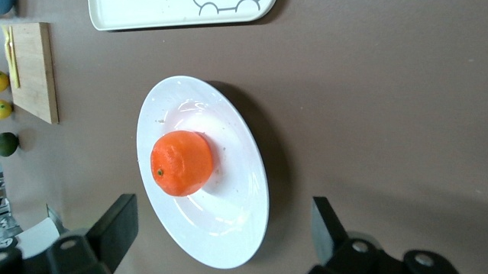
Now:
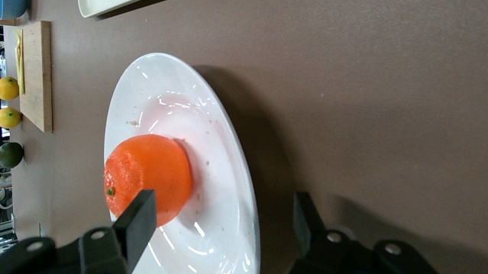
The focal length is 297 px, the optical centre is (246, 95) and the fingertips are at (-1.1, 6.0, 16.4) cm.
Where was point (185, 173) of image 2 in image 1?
[208, 156]
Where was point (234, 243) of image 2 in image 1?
[247, 200]
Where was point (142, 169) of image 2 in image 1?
[182, 156]
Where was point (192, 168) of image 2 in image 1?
[212, 152]
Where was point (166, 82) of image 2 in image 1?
[190, 94]
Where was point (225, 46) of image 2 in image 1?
[234, 70]
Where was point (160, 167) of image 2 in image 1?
[194, 154]
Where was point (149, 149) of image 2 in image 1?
[184, 142]
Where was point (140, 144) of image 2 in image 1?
[178, 139]
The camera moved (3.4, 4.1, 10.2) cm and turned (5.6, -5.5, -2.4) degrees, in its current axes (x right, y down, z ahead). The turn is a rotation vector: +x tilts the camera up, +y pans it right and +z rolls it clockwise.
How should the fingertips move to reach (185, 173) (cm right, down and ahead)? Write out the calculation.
In image 1: (208, 156)
Lens distortion: small
With the camera's turn undone = (208, 156) rotated by (-5.6, 5.5, 2.4) degrees = (233, 185)
Shift in x = 233 - 185 = 48 px
Pixels from centre = 233 - 246 = -13 px
Depth = (focal length * move right - pixels from centre * move ahead) / shift = (297 * 3.4 - (-13) * 10.2) / 48 = (1009.8 - (-132.6)) / 48 = 1142.4 / 48 = 23.8 cm
Right of the camera = (x - centre x) * depth / focal length = (185 - 246) * 23.8 / 297 = -4.9 cm
Down from the camera = (y - centre y) * depth / focal length = (173 - 95) * 23.8 / 297 = 6.3 cm
Offset = (right, down, depth) - fingertips = (-4.9, 6.3, 23.8) - (-1.1, 6.0, 16.4) = (-3.8, 0.3, 7.4) cm
Is that point where the fingertips would close? no
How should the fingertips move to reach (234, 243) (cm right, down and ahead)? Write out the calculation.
In image 1: (247, 200)
Lens distortion: small
With the camera's turn undone = (247, 200) rotated by (-5.6, 5.5, 2.4) degrees = (271, 235)
Shift in x = 271 - 234 = 37 px
Pixels from centre = 271 - 246 = 25 px
Depth = (focal length * move right - pixels from centre * move ahead) / shift = (297 * 3.4 - 25 * 10.2) / 37 = (1009.8 - 255) / 37 = 754.8 / 37 = 20.4 cm
Right of the camera = (x - centre x) * depth / focal length = (234 - 246) * 20.4 / 297 = -0.8 cm
Down from the camera = (y - centre y) * depth / focal length = (243 - 95) * 20.4 / 297 = 10.2 cm
Offset = (right, down, depth) - fingertips = (-0.8, 10.2, 20.4) - (-1.1, 6.0, 16.4) = (0.3, 4.2, 4.0) cm
Is that point where the fingertips would close? no
